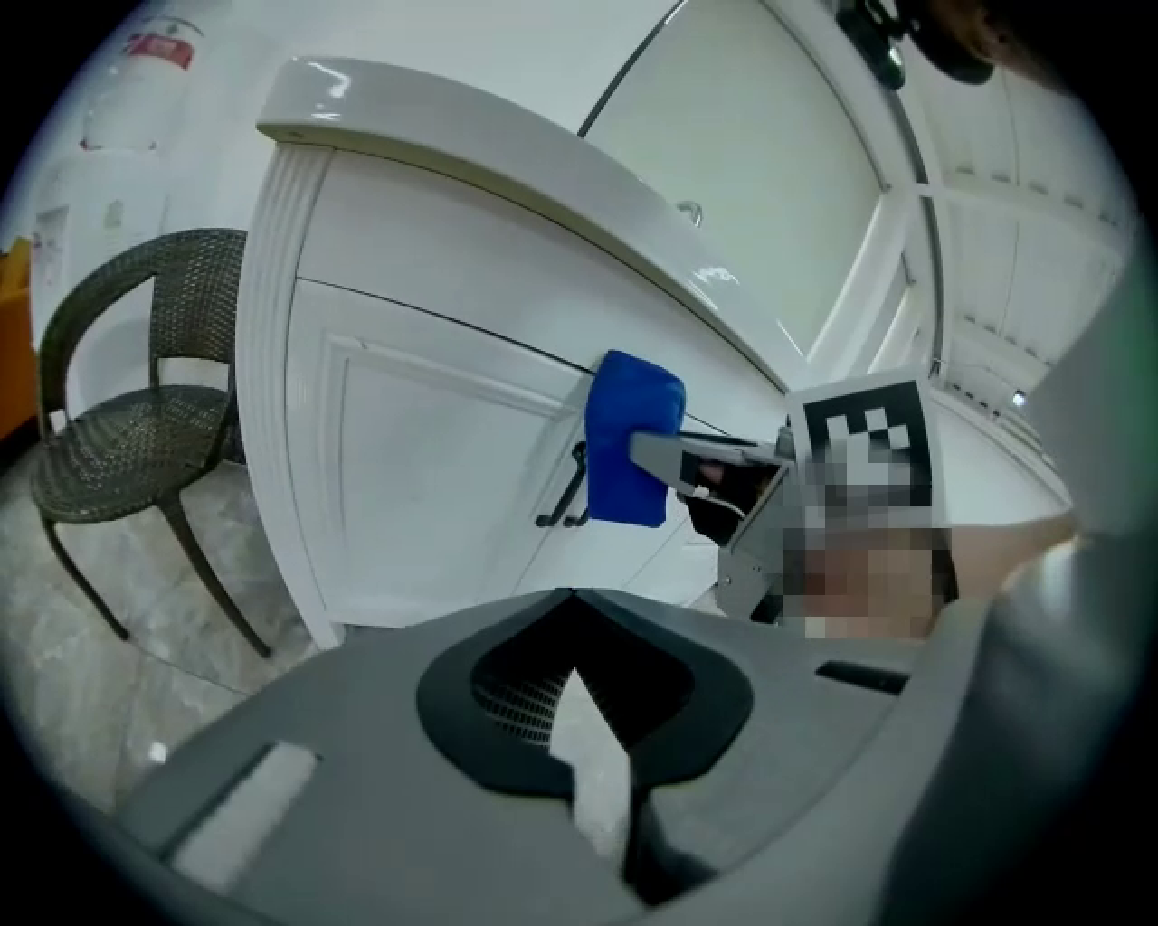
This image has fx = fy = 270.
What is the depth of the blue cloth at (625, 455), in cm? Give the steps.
True size ≈ 14.3 cm
Endpoints: (614, 522), (643, 360)
Size in pixels = √((643 - 614)² + (522 - 360)²) = 165 px
Distance from the camera = focal length × true size / size in pixels = 270 × 14.3 / 165 = 23.4 cm
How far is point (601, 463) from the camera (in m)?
0.23
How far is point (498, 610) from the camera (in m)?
0.09
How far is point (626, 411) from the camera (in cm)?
21.6
